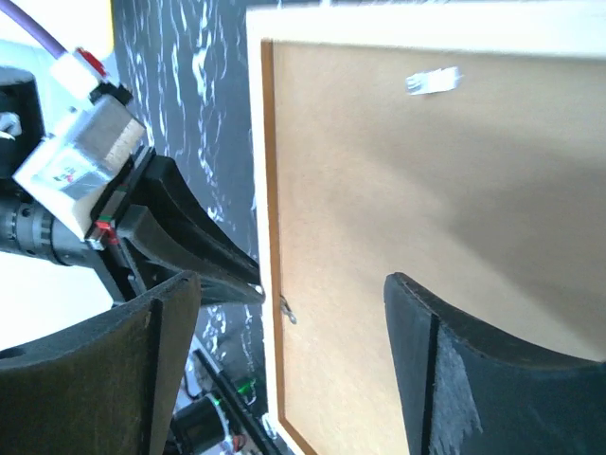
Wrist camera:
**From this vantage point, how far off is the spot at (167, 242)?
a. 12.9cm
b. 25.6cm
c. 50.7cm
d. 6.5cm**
b

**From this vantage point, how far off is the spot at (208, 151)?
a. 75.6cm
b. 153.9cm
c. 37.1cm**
c

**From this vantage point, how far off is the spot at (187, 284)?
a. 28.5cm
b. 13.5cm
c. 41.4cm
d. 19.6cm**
b

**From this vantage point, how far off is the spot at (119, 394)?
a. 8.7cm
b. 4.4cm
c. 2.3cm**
a

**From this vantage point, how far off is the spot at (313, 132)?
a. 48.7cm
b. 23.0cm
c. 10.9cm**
b

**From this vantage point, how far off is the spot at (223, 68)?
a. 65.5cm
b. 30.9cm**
b

